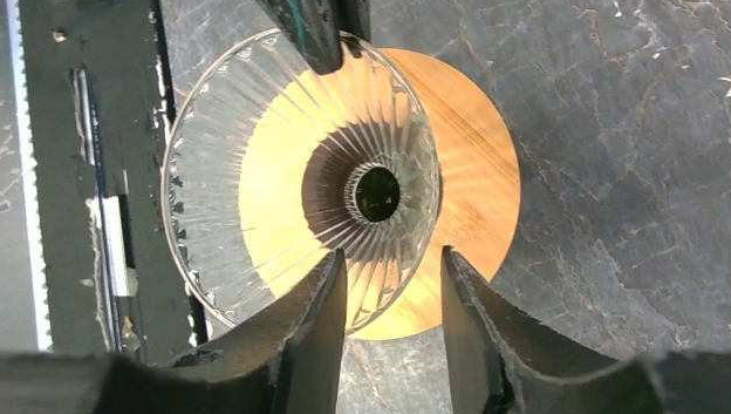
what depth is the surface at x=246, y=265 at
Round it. 8 inches
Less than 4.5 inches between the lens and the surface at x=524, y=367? Yes
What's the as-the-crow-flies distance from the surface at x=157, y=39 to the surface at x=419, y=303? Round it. 11 inches
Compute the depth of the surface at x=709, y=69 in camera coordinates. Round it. 10 inches
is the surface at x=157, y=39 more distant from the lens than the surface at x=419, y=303 Yes
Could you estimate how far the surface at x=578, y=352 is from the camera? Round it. 3 inches
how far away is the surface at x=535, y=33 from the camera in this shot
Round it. 11 inches
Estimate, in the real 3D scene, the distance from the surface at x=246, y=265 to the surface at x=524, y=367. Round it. 6 inches
